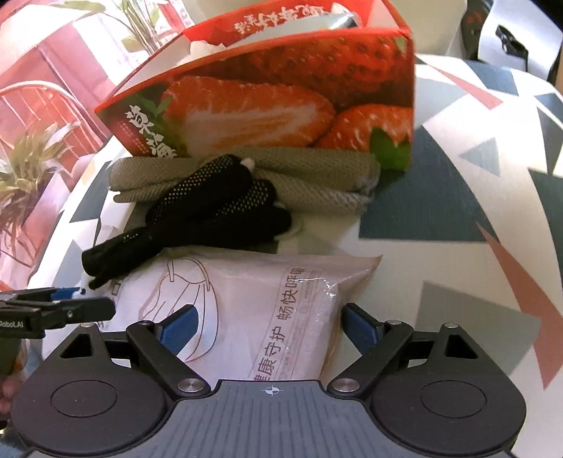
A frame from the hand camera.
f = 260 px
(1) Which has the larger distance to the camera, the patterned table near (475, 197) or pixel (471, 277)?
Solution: The patterned table near (475, 197)
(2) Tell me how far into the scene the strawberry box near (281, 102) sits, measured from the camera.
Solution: 0.175 m
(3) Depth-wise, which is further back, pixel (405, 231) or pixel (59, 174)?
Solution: Pixel (59, 174)
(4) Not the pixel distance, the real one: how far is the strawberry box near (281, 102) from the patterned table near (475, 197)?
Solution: 0.180 m
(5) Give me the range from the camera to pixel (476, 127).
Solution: 0.200 m
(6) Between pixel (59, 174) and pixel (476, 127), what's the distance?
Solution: 0.708 m
